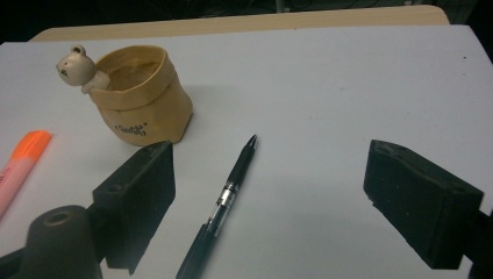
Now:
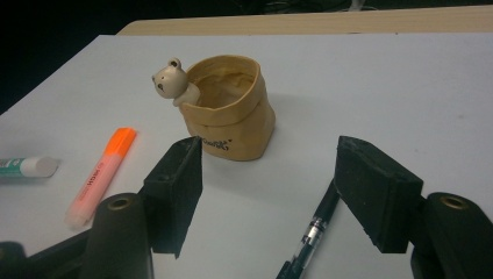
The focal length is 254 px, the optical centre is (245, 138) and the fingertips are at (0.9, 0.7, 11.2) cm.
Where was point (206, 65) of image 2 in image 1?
[117, 56]
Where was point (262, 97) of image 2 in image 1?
[172, 80]
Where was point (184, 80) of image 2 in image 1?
[90, 67]
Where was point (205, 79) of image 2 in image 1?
[118, 71]
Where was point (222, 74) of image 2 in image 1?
[135, 65]
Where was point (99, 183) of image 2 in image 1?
[4, 188]
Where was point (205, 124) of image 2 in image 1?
[117, 109]
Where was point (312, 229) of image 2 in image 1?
[225, 192]
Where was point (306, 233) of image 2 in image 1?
[220, 195]
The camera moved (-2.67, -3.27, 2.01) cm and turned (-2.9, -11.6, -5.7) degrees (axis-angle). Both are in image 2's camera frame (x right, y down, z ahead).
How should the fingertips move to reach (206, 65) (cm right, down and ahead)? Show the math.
In image 1: (117, 56)
Lens distortion: small
Corrected for the turn = (117, 56) rotated by (2.9, 11.6, 5.7) degrees = (183, 39)
Disparity in y = 39 - 65 = -26 px
Pixels from centre = 39 - 138 = -99 px
Depth = (focal length · move down - pixels from centre · move ahead) / disparity = (254 · (-3.27) - (-99) · 2.01) / (-26) = (-830.58 - (-198.99)) / (-26) = -631.59 / (-26) = 24.3 cm
Right of the camera = (x - centre x) · depth / focal length = (206 - 245) · 24.3 / 254 = -3.7 cm
Down from the camera = (y - centre y) · depth / focal length = (65 - 138) · 24.3 / 254 = -7.0 cm
From the fingertips = (right, down, depth) - fingertips = (-3.7, -7.0, 24.3) - (0.9, 0.7, 11.2) = (-4.6, -7.7, 13.1) cm
Between the fingers? no
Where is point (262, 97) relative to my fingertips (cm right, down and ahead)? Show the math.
In image 1: (172, 80)
Lens distortion: small
Corrected for the turn = (172, 80) rotated by (2.9, 11.6, 5.7) degrees = (231, 64)
Disparity in y = 64 - 97 = -33 px
Pixels from centre = 64 - 138 = -74 px
Depth = (focal length · move down - pixels from centre · move ahead) / disparity = (254 · (-3.27) - (-74) · 2.01) / (-33) = (-830.58 - (-148.74)) / (-33) = -681.84 / (-33) = 20.7 cm
Right of the camera = (x - centre x) · depth / focal length = (262 - 245) · 20.7 / 254 = 1.4 cm
Down from the camera = (y - centre y) · depth / focal length = (97 - 138) · 20.7 / 254 = -3.3 cm
From the fingertips = (right, down, depth) - fingertips = (1.4, -3.3, 20.7) - (0.9, 0.7, 11.2) = (0.5, -4.0, 9.5) cm
Between the fingers? no
